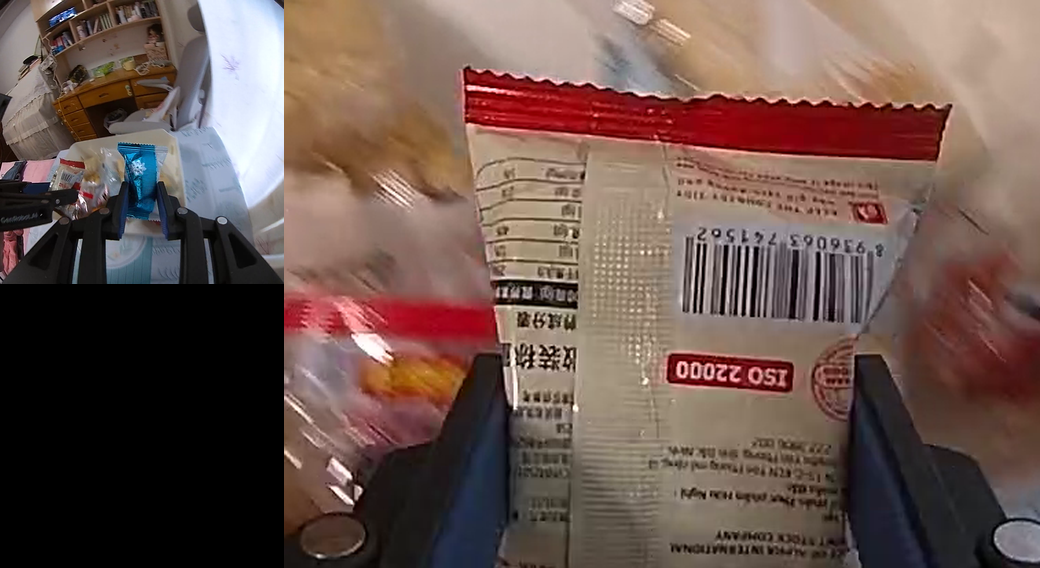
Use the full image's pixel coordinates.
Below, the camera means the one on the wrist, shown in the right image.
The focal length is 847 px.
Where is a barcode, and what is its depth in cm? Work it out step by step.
Location: (777, 282)
Opposite edges: (684, 274), (872, 285)
Span in the image = √((872 − 684)² + (285 − 274)²) = 188 px
Real span ≈ 2.5 cm
Depth = focal length × real span ÷ span in the image = 847 × 2.5 ÷ 188 = 11.3 cm
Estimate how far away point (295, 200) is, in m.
0.24
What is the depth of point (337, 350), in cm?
20.8
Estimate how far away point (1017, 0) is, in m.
0.28
